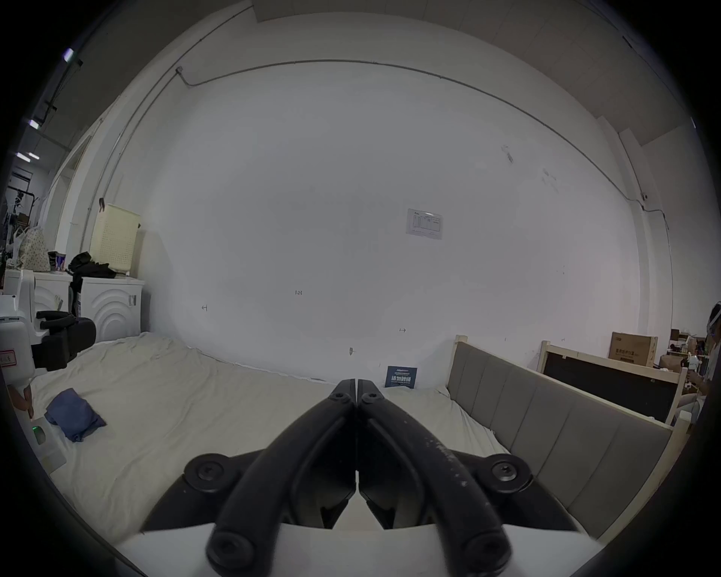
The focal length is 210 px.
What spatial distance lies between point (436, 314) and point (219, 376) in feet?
3.97

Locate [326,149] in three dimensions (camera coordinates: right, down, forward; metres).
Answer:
(-0.223, -0.919, 1.199)

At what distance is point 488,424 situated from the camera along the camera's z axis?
61.4 cm

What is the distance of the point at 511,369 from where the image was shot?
2.016 ft

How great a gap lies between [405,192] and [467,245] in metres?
0.51

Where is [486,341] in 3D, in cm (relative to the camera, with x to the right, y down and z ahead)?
(81.5, 34.0, 120.5)

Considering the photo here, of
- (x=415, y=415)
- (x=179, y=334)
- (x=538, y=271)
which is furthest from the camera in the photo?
(x=538, y=271)

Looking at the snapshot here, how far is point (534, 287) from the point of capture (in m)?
1.23

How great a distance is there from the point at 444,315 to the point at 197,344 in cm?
160.9

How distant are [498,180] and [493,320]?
1035 millimetres

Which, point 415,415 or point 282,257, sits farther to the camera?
point 282,257

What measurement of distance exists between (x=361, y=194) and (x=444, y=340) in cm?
101.4

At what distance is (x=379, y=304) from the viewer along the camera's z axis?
1.19 meters

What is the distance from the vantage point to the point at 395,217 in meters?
1.21

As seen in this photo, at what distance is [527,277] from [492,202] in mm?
594

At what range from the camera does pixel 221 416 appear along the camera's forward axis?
0.54 metres

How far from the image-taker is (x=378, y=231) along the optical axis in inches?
47.28

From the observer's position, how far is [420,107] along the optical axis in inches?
49.20

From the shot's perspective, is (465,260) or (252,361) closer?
(252,361)

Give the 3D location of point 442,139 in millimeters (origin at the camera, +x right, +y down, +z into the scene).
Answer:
(596, -1096, 1241)

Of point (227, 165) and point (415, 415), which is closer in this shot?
point (415, 415)

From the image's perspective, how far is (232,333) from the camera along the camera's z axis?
1.14 m

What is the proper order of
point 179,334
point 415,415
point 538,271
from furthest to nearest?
point 538,271 → point 179,334 → point 415,415
